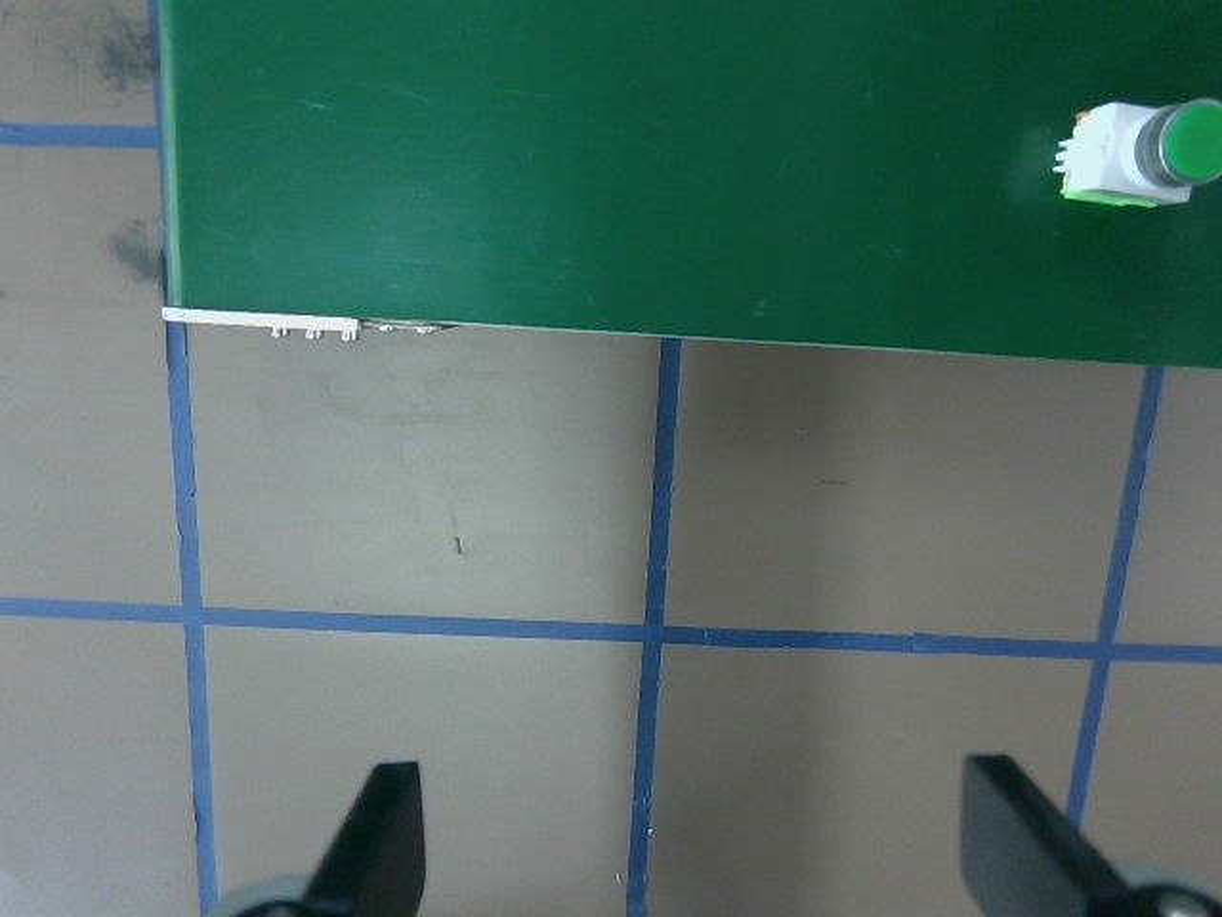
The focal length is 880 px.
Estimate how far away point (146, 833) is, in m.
0.486
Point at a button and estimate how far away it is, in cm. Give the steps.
Location: (1137, 153)
Opposite edges: (1135, 105), (1140, 206)
Apparent size = √((1140 - 1135)² + (206 - 105)²) = 101 px
Physical size ≈ 3.6 cm
Depth = focal length × physical size / apparent size = 880 × 3.6 / 101 = 31.4 cm
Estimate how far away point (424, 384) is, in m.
0.436
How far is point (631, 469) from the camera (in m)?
0.446
